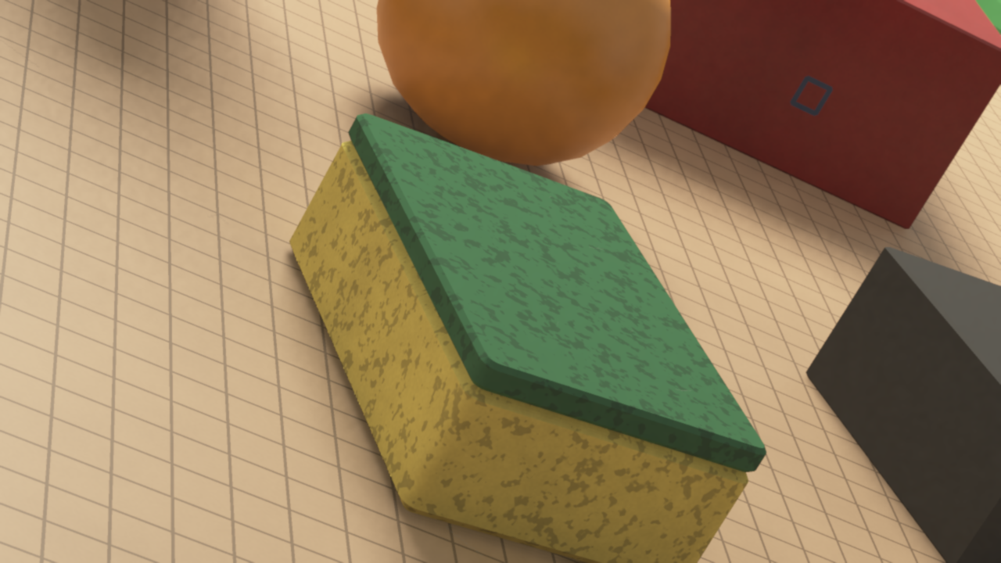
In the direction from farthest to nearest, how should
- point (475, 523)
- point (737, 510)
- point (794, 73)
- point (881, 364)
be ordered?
point (794, 73), point (881, 364), point (737, 510), point (475, 523)

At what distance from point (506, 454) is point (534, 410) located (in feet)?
0.033

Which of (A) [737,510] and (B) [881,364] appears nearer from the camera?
(A) [737,510]

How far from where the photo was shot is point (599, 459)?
519 mm

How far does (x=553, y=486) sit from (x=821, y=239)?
290 mm

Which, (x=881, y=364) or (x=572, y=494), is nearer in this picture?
(x=572, y=494)

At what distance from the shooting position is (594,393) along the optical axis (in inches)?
20.16

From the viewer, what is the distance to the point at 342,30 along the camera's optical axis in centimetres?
74.0

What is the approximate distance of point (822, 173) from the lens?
832 millimetres

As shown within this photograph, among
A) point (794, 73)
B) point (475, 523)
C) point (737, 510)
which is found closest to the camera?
point (475, 523)

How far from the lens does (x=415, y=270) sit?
539mm

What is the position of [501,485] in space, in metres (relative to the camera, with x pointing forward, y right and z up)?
(0.515, 0.000, -0.038)

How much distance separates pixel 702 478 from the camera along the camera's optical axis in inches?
20.79

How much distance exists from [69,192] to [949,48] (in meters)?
0.343

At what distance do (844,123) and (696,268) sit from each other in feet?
0.425

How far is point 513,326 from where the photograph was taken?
0.521m

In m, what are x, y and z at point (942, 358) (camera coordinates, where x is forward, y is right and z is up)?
(0.644, 0.104, -0.018)

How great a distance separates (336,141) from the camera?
665 millimetres

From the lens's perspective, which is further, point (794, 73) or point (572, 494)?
point (794, 73)

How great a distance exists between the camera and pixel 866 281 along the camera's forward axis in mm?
675

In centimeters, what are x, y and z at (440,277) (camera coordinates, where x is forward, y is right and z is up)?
(52.6, -1.1, 0.1)

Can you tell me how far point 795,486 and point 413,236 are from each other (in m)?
0.128

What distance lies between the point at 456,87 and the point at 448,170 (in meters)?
0.100
